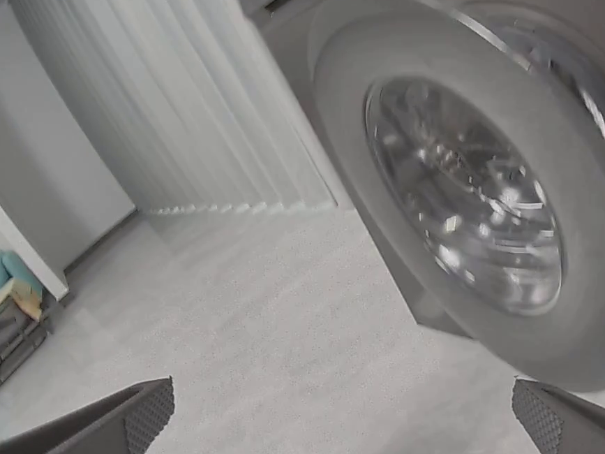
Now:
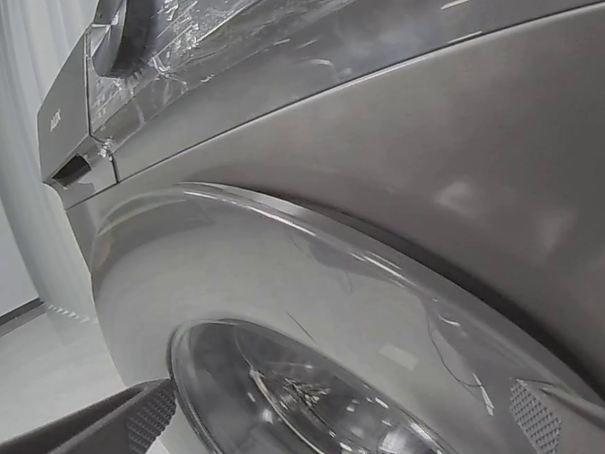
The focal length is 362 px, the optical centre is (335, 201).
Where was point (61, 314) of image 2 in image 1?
[162, 215]
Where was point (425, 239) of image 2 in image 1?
out of view
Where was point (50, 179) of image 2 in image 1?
[256, 12]
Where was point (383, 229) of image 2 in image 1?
out of view
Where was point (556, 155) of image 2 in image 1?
out of view
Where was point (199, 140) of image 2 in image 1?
out of view
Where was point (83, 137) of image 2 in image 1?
out of view
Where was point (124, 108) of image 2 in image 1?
out of view
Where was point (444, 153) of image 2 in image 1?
out of view
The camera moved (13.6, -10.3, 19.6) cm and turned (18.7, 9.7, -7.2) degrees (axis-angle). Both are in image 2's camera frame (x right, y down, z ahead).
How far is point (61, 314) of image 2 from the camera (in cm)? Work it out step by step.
Match in image 1: (162, 215)
Lens distortion: too large to triangulate
Estimated depth ≈ 252.9 cm
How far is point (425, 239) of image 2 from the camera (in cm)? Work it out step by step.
Match in image 1: out of view, so can't triangulate
Estimated depth ≈ 13.1 cm
